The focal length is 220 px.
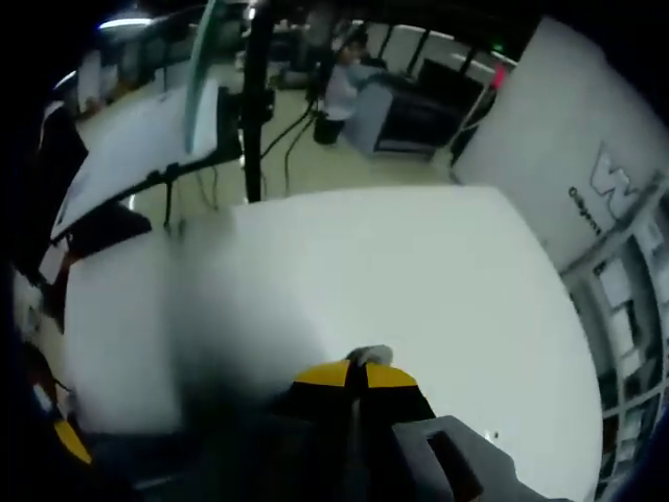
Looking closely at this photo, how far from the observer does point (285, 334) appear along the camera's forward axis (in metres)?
0.224

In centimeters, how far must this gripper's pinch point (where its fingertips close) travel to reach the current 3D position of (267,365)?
13.0

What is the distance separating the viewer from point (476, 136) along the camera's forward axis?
2.027 m

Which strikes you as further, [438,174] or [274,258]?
[438,174]

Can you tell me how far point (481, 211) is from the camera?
494mm

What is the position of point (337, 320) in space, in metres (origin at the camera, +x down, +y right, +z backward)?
(0.069, -0.013, -0.248)

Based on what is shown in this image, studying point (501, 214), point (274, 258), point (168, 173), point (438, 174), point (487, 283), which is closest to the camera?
point (168, 173)

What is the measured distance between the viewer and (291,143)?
1.903 metres

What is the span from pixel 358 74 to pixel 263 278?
82.00 inches

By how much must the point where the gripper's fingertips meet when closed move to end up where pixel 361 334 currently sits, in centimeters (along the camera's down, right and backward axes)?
(3.0, 0.4, -11.8)

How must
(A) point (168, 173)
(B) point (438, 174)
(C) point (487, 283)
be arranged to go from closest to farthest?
(A) point (168, 173) < (C) point (487, 283) < (B) point (438, 174)

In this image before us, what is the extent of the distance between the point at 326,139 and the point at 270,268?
205.4 cm

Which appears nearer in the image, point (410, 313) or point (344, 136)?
point (410, 313)

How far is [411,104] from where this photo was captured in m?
1.562

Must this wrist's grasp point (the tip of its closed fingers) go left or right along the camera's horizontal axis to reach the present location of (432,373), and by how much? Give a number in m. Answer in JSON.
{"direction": "right", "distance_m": 0.094}

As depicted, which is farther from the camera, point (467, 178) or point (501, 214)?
point (467, 178)

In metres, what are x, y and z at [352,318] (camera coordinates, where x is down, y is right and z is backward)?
(0.068, 0.005, -0.254)

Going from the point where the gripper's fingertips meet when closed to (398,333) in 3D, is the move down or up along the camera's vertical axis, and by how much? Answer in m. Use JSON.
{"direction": "down", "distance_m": 0.034}

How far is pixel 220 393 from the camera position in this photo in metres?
0.166

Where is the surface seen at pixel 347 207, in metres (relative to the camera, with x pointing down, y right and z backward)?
(-0.086, -0.001, -0.354)

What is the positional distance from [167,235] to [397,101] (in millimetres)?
1930

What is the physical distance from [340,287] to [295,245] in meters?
0.082

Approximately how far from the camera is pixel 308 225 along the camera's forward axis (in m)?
0.313

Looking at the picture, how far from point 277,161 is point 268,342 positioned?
72.64 inches

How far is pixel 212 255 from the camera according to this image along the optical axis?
246 mm

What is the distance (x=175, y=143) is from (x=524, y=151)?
9.100 feet

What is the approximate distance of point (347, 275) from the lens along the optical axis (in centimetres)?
28.4
